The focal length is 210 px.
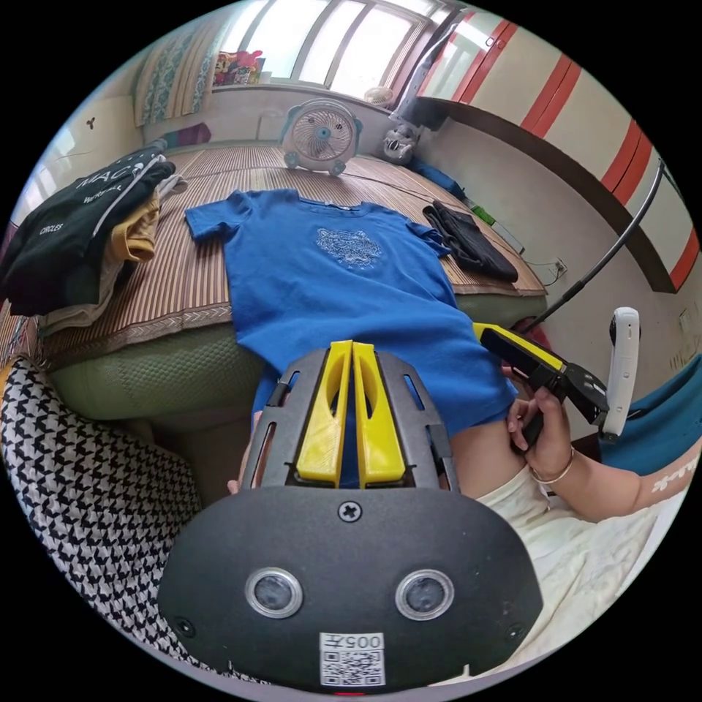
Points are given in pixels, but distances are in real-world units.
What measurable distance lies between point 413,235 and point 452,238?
0.17 m

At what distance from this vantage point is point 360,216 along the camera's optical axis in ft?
1.69

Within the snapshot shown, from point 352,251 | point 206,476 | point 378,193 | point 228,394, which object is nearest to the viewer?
point 228,394

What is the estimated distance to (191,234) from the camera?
1.009 ft

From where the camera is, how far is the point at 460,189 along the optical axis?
1250mm

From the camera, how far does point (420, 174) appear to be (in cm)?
134.7

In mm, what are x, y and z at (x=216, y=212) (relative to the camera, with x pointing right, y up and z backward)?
(-325, 334, -351)

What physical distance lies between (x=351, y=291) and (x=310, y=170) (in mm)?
778

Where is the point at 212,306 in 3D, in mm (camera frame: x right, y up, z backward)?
(-213, 72, -263)

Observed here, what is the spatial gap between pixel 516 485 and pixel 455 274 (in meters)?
0.53

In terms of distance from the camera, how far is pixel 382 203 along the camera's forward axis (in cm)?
63.1

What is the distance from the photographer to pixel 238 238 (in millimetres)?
323

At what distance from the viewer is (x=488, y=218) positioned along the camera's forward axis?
121.5 cm

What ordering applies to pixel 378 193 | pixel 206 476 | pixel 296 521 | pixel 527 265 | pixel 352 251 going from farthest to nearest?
pixel 527 265 > pixel 378 193 > pixel 206 476 > pixel 352 251 > pixel 296 521

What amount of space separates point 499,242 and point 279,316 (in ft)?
4.39

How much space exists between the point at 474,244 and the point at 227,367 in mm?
801

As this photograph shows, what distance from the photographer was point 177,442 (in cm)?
49.6

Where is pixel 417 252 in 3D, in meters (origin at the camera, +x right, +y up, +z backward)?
(0.171, 0.270, -0.494)

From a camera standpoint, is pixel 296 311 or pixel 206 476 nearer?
pixel 296 311

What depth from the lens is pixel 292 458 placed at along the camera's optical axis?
0.212 feet

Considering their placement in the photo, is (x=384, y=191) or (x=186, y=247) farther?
(x=384, y=191)

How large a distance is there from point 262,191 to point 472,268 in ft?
2.14

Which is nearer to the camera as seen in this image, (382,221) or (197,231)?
(197,231)
